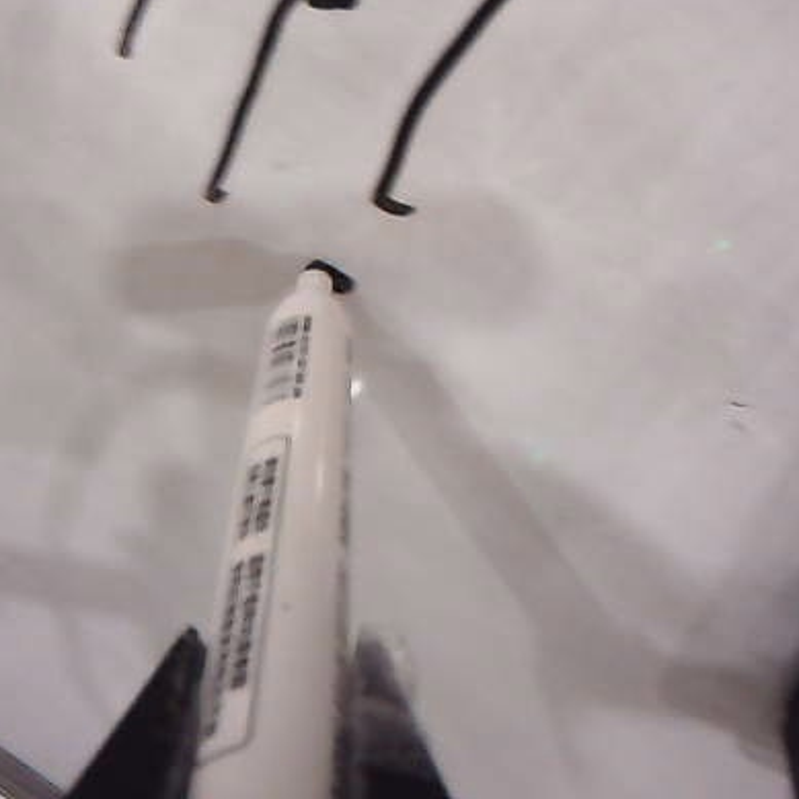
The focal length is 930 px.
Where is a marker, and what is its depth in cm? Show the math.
Pixel: (288, 491)
Opposite edges: (230, 530), (345, 541)
Size in pixels = √((345 − 230)² + (541 − 530)²) = 116 px
Real size ≈ 1.3 cm
Depth = focal length × real size ÷ size in pixels = 930 × 1.3 ÷ 116 = 10.4 cm
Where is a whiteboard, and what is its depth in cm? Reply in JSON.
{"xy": [674, 346], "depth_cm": 16.7}
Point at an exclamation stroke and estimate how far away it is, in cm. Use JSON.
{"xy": [491, 5], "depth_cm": 15.2}
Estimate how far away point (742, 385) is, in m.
0.166
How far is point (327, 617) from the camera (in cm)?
9.4
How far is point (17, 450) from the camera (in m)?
0.227
